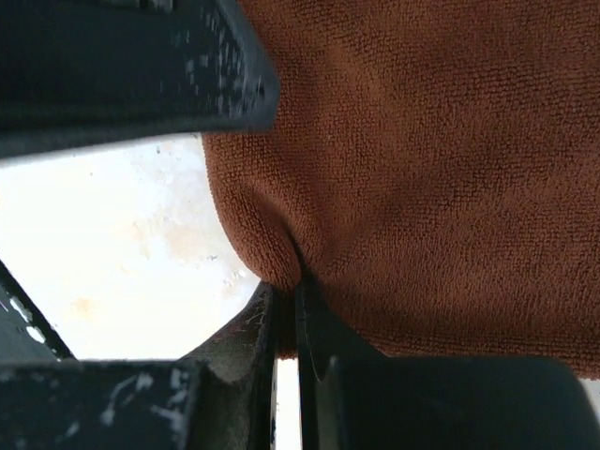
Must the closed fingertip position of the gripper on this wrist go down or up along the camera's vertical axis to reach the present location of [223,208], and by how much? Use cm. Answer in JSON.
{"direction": "up", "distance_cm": 2.7}

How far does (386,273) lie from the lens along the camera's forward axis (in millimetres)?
127

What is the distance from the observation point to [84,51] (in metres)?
0.06

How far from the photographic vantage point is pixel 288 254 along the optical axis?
0.13m

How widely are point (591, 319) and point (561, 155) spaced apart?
47 millimetres

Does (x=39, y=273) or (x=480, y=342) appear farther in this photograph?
(x=39, y=273)

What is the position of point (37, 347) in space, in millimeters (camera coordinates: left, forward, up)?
(140, 215, -65)

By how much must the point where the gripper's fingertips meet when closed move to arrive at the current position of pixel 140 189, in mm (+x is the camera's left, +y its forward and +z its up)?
(64, 21, 36)

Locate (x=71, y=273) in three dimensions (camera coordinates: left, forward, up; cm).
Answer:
(11.0, 19.6, -2.3)

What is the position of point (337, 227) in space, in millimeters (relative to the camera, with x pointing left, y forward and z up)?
(-12, 131, -1)

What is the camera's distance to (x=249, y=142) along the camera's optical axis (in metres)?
0.12

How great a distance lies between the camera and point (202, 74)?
0.08 meters

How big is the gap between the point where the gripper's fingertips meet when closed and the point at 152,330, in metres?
0.08

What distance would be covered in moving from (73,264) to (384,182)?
0.15 m

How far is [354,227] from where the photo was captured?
0.13m

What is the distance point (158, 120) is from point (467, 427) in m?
0.07

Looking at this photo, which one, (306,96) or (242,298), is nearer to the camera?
(306,96)

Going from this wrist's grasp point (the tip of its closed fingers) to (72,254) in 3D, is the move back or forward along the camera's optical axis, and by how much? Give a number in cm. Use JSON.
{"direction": "forward", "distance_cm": 4.4}

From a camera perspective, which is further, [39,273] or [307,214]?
[39,273]

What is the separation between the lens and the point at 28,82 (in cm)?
6.1

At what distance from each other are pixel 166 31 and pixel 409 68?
0.227 ft

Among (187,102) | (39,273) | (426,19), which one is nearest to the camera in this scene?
(187,102)

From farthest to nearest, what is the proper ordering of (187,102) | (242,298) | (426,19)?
(242,298)
(426,19)
(187,102)

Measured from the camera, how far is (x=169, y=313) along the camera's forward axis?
18.1 centimetres

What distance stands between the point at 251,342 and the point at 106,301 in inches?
5.35

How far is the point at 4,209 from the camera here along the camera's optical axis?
0.20 meters

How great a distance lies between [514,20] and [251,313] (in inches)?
4.01
